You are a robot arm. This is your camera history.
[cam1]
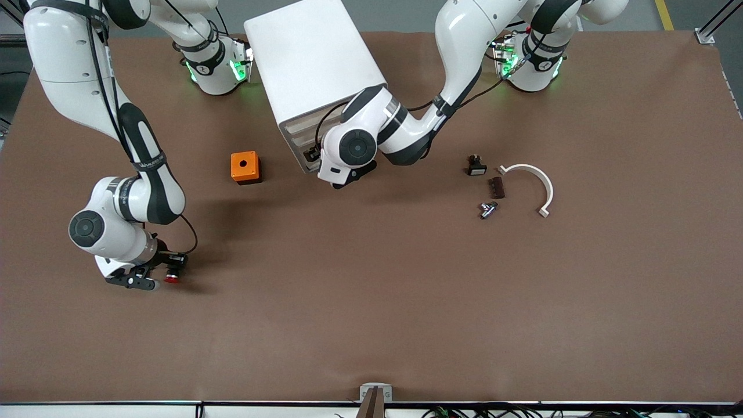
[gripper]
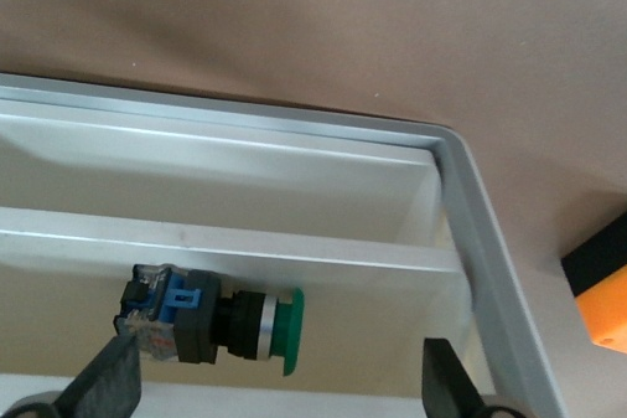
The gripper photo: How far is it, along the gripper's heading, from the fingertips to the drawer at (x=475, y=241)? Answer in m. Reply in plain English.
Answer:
The drawer at (x=475, y=241): 0.052 metres.
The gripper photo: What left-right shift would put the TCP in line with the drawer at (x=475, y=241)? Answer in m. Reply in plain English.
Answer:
For the drawer at (x=475, y=241): 0.083 metres to the right.
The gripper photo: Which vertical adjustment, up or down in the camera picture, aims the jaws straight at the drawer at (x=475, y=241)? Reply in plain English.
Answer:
In the picture, up.
